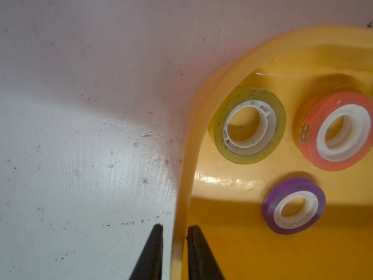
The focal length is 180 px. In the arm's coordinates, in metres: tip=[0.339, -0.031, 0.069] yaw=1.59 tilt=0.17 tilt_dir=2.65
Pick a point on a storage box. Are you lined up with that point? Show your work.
Storage box: at (178, 254)
Spot straight below the gripper: (173, 236)
Offset right in the picture ≈ 0.001 m
Offset up in the picture ≈ 0.002 m
Picture right, in the arm's axes = (cos(yaw), sin(yaw)) = (cos(1.59), sin(1.59)) = (-0.019, 1.000)
Picture up, in the arm's axes = (-sin(yaw), cos(yaw)) = (-1.000, -0.019)
Move = offset right * picture right + offset up * picture up = 0.001 * (-0.019, 1.000) + 0.002 * (-1.000, -0.019) = (-0.002, 0.001) m
Goal = tip + move = (0.339, -0.031) + (-0.002, 0.001) = (0.337, -0.030) m
Length of the move = sqrt((-0.002)^2 + 0.001^2) = 0.002 m
Lined up (within 0.02 m)? 0.002 < 0.02, so yes
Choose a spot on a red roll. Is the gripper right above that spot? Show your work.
Red roll: at (310, 140)
Spot straight below the gripper: (173, 236)
Offset right in the picture ≈ 0.102 m
Offset up in the picture ≈ 0.030 m
Picture right, in the arm's axes = (cos(yaw), sin(yaw)) = (cos(1.59), sin(1.59)) = (-0.019, 1.000)
Picture up, in the arm's axes = (-sin(yaw), cos(yaw)) = (-1.000, -0.019)
Move = offset right * picture right + offset up * picture up = 0.102 * (-0.019, 1.000) + 0.030 * (-1.000, -0.019) = (-0.032, 0.101) m
Goal = tip + move = (0.339, -0.031) + (-0.032, 0.101) = (0.307, 0.070) m
Length of the move = sqrt((-0.032)^2 + 0.101^2) = 0.106 m
Lined up (within 0.02 m)? 0.106 >= 0.02, so no
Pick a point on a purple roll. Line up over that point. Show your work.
Purple roll: at (270, 206)
Spot straight below the gripper: (173, 236)
Offset right in the picture ≈ 0.089 m
Offset up in the picture ≈ -0.031 m (as if seen from straight overhead; perspective puts the point's pixel above the landing spot)
Picture right, in the arm's axes = (cos(yaw), sin(yaw)) = (cos(1.59), sin(1.59)) = (-0.019, 1.000)
Picture up, in the arm's axes = (-sin(yaw), cos(yaw)) = (-1.000, -0.019)
Move = offset right * picture right + offset up * picture up = 0.089 * (-0.019, 1.000) + (-0.031) * (-1.000, -0.019) = (0.029, 0.090) m
Goal = tip + move = (0.339, -0.031) + (0.029, 0.090) = (0.368, 0.059) m
Length of the move = sqrt(0.029^2 + 0.090^2) = 0.095 m
Lined up to begin with (within 0.02 m)? 0.095 >= 0.02, so no
